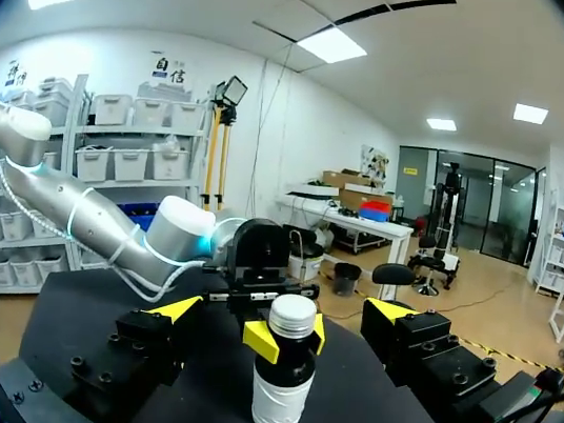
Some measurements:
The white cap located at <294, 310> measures 4 centimeters across.
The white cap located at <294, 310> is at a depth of 18 centimeters.
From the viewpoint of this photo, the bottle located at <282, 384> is 17 centimeters away.
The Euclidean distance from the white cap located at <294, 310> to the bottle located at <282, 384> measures 8 centimeters.
